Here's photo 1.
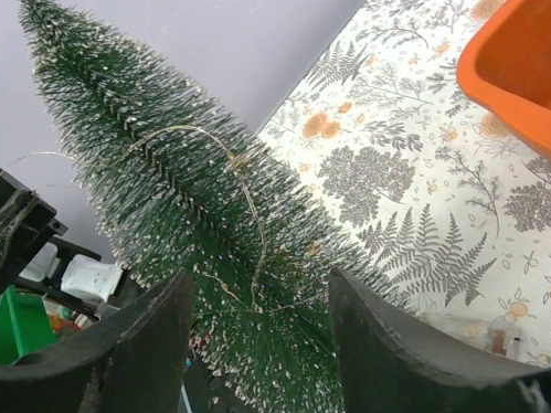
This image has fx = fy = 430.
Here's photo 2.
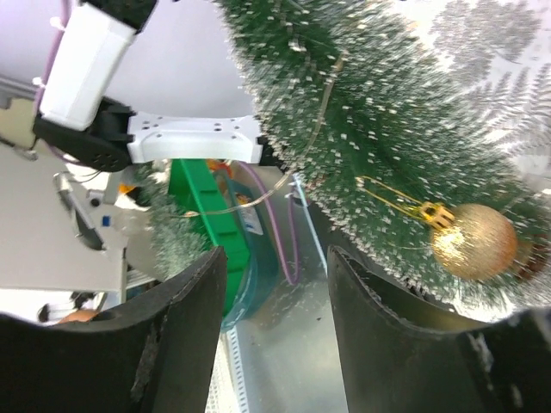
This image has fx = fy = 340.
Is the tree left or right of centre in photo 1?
left
